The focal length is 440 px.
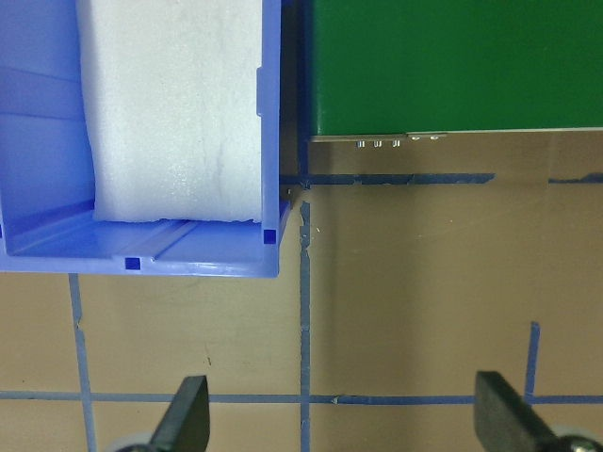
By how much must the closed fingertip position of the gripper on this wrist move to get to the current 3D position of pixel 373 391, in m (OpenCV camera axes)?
(0.063, 0.119, 0.312)

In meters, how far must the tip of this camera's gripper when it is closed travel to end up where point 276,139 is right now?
0.171

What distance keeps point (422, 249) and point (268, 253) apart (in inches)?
7.83

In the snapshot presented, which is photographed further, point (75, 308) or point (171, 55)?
point (75, 308)

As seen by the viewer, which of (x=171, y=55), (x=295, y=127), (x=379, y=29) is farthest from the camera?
(x=295, y=127)

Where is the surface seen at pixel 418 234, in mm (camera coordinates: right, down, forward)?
(114, 6, 436)

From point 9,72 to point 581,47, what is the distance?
0.419m

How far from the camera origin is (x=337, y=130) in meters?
0.342

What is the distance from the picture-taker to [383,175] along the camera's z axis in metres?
0.425

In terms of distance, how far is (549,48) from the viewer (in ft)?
1.081

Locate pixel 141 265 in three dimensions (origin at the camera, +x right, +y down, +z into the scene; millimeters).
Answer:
(-113, 26, 304)

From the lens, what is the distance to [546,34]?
1.075ft

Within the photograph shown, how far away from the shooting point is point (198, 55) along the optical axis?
0.374 metres

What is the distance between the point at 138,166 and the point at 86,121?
5.9cm

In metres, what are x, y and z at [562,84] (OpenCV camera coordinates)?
(0.199, -0.110, 0.334)

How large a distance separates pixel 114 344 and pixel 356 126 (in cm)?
34.2

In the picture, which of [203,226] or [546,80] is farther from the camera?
[203,226]

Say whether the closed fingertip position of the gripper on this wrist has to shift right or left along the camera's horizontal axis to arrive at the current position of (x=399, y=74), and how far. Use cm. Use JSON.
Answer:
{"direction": "right", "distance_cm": 6.1}

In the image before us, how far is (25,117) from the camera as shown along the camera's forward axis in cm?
32.2

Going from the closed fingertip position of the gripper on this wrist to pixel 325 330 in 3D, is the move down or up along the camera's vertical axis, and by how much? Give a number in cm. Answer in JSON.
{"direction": "down", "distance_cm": 5.1}

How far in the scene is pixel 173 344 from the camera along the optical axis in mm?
465

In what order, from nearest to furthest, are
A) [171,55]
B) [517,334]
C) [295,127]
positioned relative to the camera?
[171,55] → [295,127] → [517,334]

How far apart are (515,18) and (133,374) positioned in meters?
0.489

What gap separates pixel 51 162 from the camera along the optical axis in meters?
0.351

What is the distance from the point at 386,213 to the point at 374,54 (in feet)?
0.517

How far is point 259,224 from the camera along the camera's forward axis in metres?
0.401
